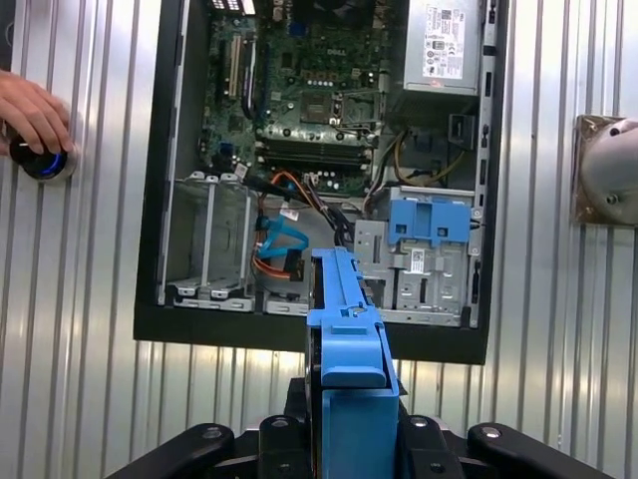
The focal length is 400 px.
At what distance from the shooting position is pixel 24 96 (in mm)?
517

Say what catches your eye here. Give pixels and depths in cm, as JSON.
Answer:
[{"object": "open computer case", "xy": [149, 329], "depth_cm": 39.6}, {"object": "disk", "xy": [348, 380], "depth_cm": 10.9}]

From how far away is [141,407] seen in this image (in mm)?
567

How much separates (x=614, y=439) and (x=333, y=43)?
702mm

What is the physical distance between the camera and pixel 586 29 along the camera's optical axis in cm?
58.5

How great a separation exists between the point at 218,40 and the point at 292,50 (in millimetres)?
106

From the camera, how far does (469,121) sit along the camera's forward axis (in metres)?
0.417

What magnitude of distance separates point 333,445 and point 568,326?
593 millimetres

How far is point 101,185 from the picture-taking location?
574 mm

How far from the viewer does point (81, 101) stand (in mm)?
578

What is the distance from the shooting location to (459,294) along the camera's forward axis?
40.8 cm

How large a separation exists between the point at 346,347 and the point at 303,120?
1.597 feet

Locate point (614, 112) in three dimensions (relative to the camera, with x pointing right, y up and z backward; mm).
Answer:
(443, 196, -582)

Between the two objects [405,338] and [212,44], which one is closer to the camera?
[405,338]

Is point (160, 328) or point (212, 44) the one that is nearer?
point (160, 328)

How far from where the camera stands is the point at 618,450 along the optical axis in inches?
22.45

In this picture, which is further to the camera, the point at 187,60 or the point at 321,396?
the point at 187,60

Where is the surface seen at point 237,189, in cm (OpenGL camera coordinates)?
(-8.6, 5.9, -43.0)
